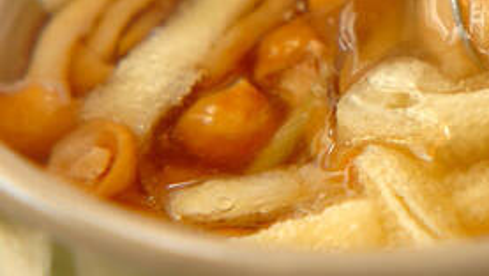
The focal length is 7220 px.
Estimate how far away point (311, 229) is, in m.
1.047
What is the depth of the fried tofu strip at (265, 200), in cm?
107.8
